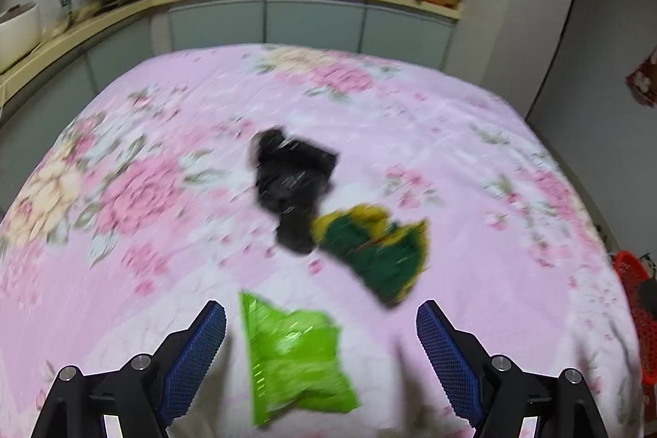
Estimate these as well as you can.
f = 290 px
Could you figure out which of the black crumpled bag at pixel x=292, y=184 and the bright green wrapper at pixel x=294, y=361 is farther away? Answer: The black crumpled bag sits farther back.
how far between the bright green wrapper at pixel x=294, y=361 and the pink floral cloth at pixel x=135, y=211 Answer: Close to 155mm.
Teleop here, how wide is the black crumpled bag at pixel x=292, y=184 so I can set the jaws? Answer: It's about 44mm across.
